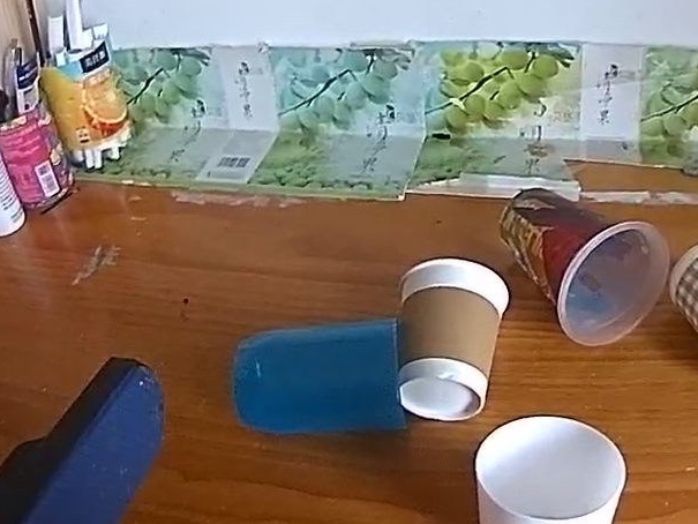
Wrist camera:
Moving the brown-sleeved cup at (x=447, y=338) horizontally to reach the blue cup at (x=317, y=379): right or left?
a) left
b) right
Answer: a)
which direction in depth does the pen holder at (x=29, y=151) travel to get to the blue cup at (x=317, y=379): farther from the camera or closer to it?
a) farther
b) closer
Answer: b)
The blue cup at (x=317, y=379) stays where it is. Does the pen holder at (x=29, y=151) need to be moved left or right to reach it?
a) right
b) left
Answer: a)
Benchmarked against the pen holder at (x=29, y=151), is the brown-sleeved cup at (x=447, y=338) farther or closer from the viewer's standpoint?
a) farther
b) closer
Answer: b)
